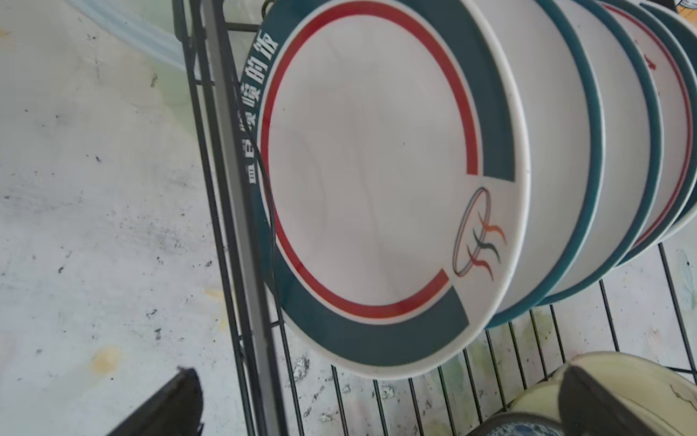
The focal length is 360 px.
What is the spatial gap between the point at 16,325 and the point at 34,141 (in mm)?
84

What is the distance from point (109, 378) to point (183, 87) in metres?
0.15

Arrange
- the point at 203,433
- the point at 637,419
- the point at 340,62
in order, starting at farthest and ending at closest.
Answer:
the point at 203,433
the point at 340,62
the point at 637,419

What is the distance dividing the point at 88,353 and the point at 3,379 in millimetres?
31

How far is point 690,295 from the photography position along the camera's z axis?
19.39 inches

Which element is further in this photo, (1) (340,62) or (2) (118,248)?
(2) (118,248)

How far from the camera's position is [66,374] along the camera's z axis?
0.20 metres

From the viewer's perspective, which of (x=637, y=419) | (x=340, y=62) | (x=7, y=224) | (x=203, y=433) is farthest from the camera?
(x=203, y=433)

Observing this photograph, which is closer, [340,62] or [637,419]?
[637,419]

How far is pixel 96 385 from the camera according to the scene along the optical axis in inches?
7.99

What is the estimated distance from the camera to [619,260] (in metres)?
0.14

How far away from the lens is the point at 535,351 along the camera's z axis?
0.34 m

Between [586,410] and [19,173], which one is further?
[19,173]

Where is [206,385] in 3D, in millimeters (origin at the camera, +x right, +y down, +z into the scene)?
(-78, 87, 223)

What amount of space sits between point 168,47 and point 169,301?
0.14 meters

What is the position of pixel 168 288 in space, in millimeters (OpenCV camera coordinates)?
(-99, 36, 219)

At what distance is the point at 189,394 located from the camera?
94 millimetres

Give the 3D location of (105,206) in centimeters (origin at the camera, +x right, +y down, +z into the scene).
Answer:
(-12.9, -0.7, 21.0)

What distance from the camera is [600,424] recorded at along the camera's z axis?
8.0cm

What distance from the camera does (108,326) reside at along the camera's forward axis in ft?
0.68

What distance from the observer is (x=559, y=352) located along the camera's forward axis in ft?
1.17

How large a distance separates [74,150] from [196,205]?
6.4cm

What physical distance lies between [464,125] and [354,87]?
5.8 centimetres
